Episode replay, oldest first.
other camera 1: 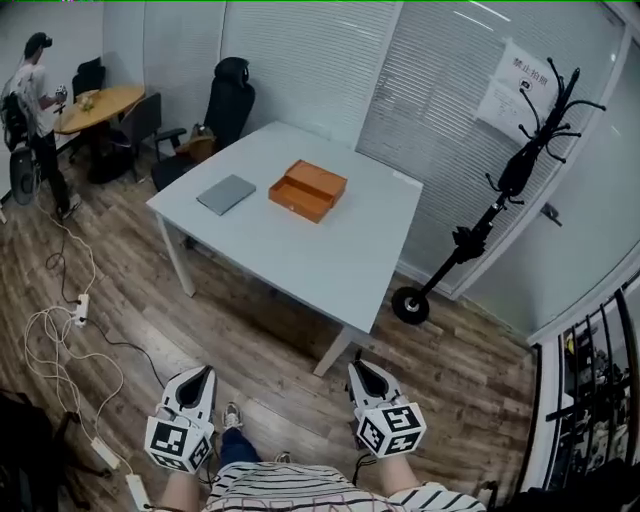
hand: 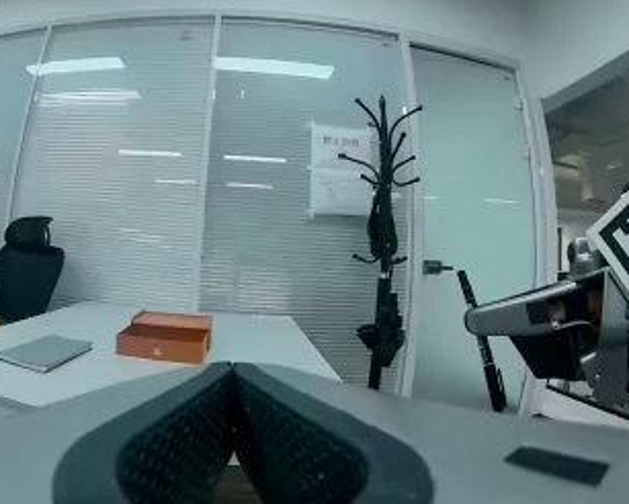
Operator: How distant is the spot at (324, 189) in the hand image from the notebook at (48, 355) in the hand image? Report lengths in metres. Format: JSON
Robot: {"result_m": 1.34}
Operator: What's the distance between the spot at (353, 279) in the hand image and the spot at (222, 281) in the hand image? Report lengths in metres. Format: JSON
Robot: {"result_m": 0.65}
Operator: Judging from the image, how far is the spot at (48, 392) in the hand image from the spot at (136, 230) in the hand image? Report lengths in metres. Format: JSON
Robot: {"result_m": 1.07}
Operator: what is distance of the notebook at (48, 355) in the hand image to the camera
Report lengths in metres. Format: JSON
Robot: {"result_m": 0.56}
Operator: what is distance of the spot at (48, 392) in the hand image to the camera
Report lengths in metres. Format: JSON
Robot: {"result_m": 0.44}
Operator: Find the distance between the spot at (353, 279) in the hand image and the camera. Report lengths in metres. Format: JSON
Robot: {"result_m": 1.60}
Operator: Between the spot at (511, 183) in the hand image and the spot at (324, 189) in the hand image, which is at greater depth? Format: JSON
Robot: {"result": "spot at (511, 183) in the hand image"}
